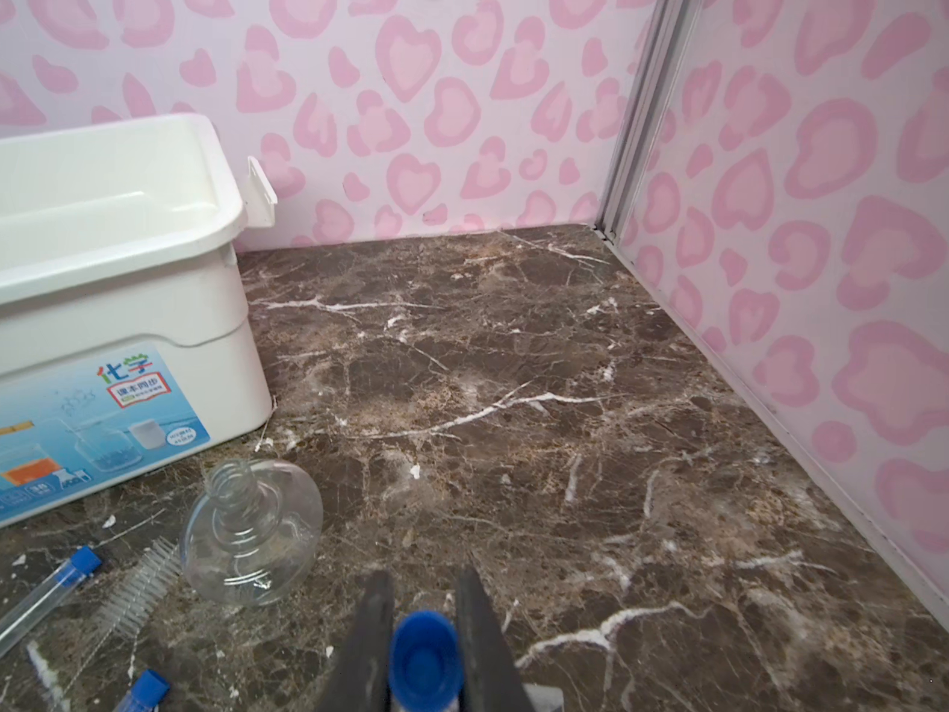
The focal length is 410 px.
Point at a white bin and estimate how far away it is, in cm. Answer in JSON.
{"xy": [48, 329], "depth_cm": 20.5}
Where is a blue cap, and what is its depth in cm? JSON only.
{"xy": [426, 671], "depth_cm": 7.7}
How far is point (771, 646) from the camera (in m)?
0.23
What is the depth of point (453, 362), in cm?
38.7
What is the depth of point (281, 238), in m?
0.57
